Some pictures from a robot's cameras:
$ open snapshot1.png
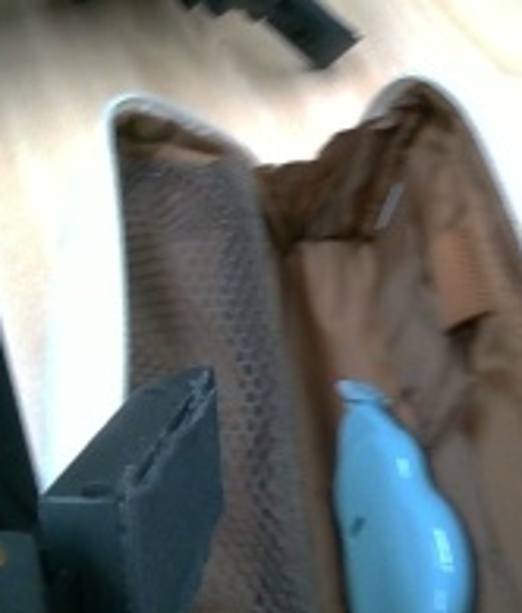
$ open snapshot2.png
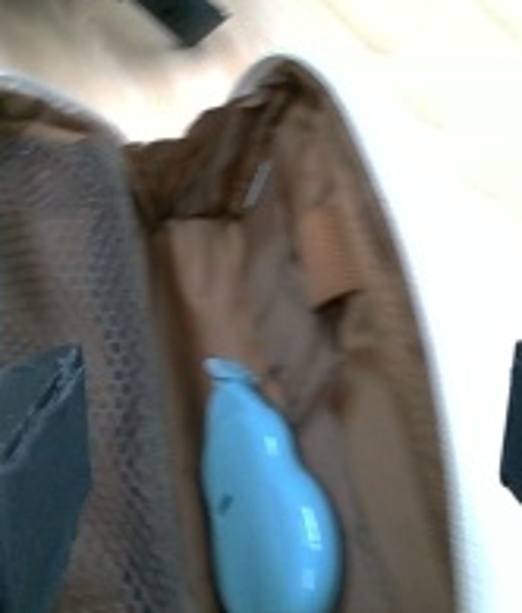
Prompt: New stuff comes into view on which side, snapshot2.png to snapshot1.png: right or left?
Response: left

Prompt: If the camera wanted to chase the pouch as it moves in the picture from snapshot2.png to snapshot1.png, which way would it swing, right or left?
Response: right

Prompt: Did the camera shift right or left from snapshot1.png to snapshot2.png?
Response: right

